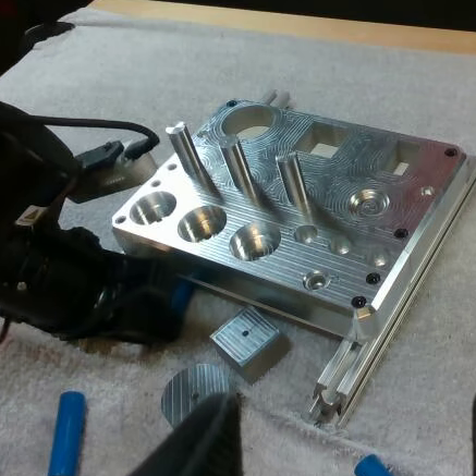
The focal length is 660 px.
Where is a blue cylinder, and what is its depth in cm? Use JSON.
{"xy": [65, 452], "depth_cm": 46.4}
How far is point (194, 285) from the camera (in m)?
0.564
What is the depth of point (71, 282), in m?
0.455
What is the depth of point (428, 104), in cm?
68.1
